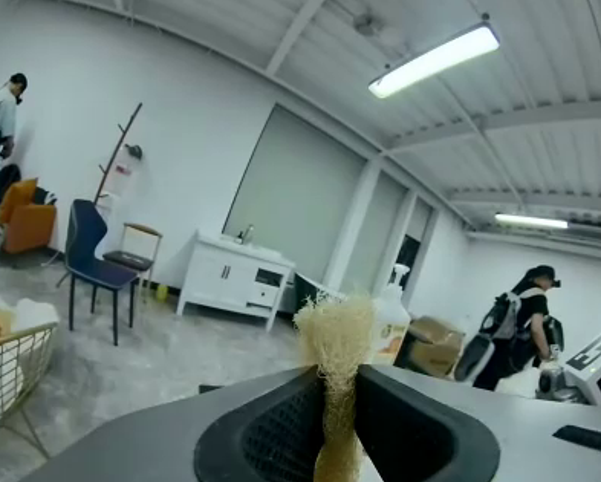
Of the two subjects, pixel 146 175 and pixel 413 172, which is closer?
pixel 146 175

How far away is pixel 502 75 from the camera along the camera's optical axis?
1.294m

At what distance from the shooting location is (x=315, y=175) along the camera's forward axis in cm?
315.0

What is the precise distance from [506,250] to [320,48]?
476.8cm

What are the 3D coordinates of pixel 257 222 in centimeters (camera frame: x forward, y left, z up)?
(291.8, 53.7, 23.1)

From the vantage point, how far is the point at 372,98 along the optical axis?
2.497 meters

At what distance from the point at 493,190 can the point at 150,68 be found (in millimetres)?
5066

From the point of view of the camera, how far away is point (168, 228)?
7.972 feet

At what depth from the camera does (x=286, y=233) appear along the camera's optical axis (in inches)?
121.48

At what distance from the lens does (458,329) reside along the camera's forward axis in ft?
8.080

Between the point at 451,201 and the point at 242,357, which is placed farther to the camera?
the point at 451,201

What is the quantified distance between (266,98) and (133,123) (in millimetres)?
1565

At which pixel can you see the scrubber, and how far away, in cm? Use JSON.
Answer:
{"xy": [337, 340], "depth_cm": 9.6}

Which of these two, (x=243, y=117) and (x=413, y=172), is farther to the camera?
(x=413, y=172)

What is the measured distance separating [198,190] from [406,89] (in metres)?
2.529

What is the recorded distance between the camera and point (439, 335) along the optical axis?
7.901 ft

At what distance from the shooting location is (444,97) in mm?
1931

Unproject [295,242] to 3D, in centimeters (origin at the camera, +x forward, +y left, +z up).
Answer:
(314.5, 6.3, -2.0)
